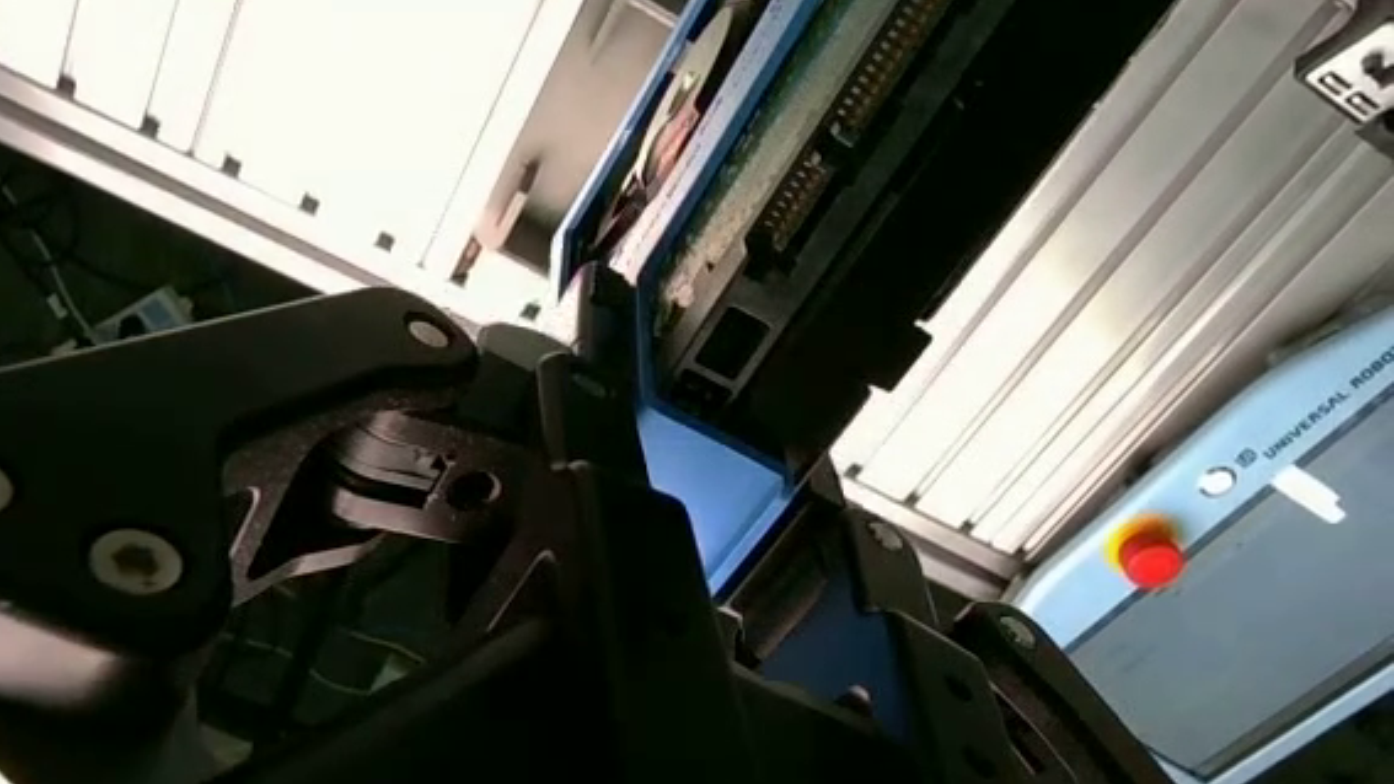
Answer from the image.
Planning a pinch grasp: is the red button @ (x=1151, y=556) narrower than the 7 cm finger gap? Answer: Yes
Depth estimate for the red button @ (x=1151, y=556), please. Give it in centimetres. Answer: 50.0 cm
